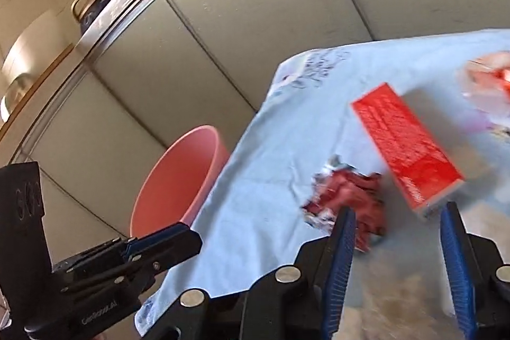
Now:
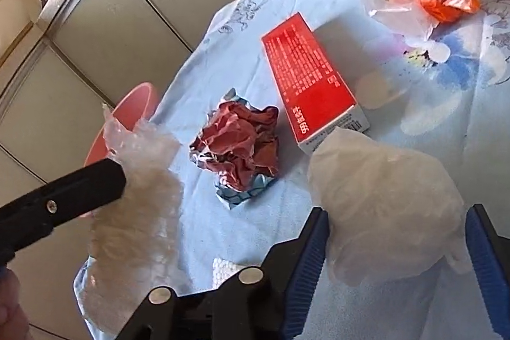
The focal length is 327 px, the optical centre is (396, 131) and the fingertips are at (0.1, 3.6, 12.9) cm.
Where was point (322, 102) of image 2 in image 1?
[431, 175]
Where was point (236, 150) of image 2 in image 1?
[360, 217]
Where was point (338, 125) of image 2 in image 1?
[447, 195]
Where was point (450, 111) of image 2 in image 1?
out of view
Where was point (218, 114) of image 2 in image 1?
[332, 180]
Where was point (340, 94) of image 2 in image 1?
[447, 168]
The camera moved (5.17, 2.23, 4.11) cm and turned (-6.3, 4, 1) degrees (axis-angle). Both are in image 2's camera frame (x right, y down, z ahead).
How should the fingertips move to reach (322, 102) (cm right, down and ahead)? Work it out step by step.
Match in image 1: (431, 175)
Lens distortion: small
Corrected for the turn = (431, 175) rotated by (6.3, -4, -1) degrees = (408, 138)
Shift in x = 408 - 322 = 86 px
Pixels from centre = 408 - 396 = 12 px
Depth = (focal length * move right - pixels from centre * move ahead) / shift = (327 * 5.17 - 12 * 4.11) / 86 = (1690.59 - 49.32) / 86 = 1641.27 / 86 = 19.1 cm
Right of the camera = (x - centre x) * depth / focal length = (322 - 396) * 19.1 / 327 = -4.3 cm
Down from the camera = (y - centre y) * depth / focal length = (102 - 131) * 19.1 / 327 = -1.7 cm
Offset = (right, down, depth) - fingertips = (-4.3, -1.7, 19.1) - (0.1, 3.6, 12.9) = (-4.4, -5.3, 6.2) cm
Would closing now pinch that exact spot? no
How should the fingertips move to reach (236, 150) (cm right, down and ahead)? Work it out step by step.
Match in image 1: (360, 217)
Lens distortion: too large to triangulate
Depth by eye: about 16.3 cm
Right of the camera: about -8.8 cm
Down from the camera: about 1.0 cm
Offset = (right, down, depth) - fingertips = (-8.8, 1.0, 16.3) - (0.1, 3.6, 12.9) = (-8.9, -2.6, 3.4) cm
Would closing now pinch that exact spot? no
